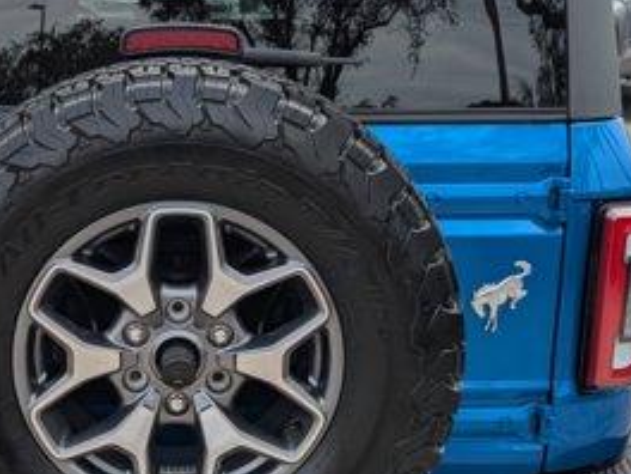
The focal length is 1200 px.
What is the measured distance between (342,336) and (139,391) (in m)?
0.36

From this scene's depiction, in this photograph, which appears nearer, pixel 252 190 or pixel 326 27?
pixel 252 190

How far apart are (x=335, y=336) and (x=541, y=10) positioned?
0.81m

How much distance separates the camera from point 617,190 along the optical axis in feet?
7.73

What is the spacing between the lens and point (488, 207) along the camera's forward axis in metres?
2.28

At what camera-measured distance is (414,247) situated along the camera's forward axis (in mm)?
1954

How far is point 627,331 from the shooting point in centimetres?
241

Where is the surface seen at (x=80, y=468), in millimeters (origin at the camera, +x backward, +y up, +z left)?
(-2006, -391, 398)

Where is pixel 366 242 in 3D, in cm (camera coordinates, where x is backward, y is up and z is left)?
(-194, -1, -8)

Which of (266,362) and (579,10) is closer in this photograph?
(266,362)

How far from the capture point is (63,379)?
196 centimetres

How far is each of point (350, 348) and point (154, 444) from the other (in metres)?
0.39

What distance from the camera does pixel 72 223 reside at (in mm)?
1891

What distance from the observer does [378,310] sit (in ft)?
6.42

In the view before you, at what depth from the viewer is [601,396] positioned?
245 centimetres

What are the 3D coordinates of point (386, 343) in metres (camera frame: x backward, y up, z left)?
(-1.97, -0.17, -0.11)

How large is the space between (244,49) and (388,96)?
0.29 m

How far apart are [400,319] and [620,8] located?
31.7 feet

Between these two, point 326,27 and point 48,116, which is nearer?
point 48,116

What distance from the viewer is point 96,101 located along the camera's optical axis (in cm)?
186

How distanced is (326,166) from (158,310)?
364 millimetres
